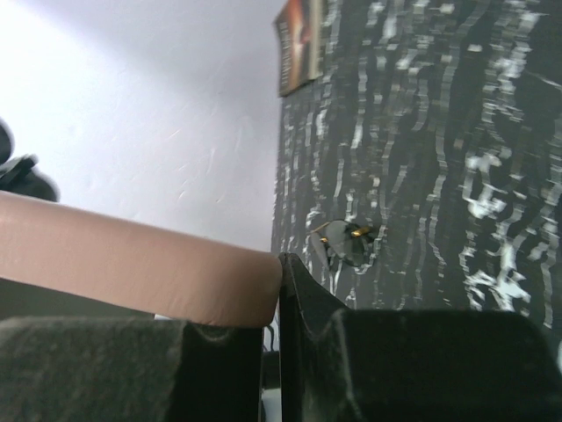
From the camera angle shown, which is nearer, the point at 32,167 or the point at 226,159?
the point at 32,167

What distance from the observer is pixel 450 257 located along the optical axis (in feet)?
0.795

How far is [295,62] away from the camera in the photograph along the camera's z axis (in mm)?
594

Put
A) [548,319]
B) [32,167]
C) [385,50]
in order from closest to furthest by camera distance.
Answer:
[548,319] < [385,50] < [32,167]

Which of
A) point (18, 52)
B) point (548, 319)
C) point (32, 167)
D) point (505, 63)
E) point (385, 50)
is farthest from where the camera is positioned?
point (18, 52)

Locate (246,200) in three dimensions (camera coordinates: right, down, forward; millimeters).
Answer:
(-82, -31, 805)

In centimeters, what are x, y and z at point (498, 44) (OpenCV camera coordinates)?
(13.0, -10.2, 20.5)

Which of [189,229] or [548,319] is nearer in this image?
[548,319]

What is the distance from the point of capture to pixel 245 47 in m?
0.700

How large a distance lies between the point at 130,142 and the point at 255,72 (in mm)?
298

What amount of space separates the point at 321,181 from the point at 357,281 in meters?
0.166

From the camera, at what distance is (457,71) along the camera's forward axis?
0.237 metres

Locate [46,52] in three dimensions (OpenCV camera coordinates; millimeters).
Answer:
(-437, -300, 634)

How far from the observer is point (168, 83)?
0.694 metres

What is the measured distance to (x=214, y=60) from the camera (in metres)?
0.696

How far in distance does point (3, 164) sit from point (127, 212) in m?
0.432

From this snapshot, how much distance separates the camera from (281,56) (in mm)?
688

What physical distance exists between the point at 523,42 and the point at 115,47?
68.6 cm

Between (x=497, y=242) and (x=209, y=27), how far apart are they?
0.666 metres

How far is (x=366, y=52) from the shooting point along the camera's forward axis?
1.197 ft

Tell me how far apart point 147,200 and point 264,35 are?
43.0 cm

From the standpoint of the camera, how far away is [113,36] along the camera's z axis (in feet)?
2.126

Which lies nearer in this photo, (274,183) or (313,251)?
(313,251)
